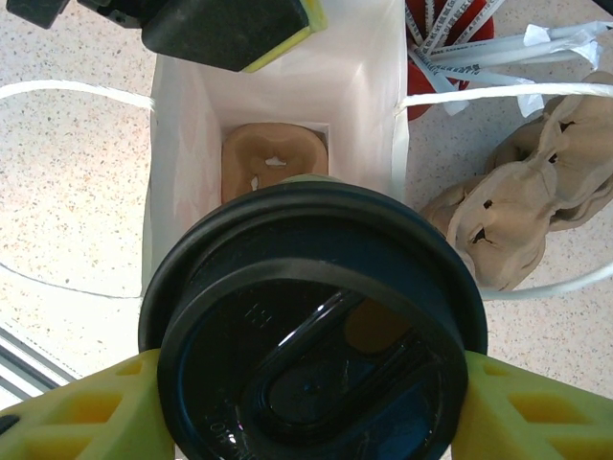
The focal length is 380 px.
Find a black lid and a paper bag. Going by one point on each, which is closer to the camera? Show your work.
Black lid: at (316, 313), depth: about 7.8 cm
Paper bag: at (339, 83), depth: about 26.9 cm
Compare the depths: 7.8 < 26.9
Closer to the camera: black lid
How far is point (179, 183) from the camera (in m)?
0.208
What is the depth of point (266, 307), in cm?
7.8
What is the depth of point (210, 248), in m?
0.083
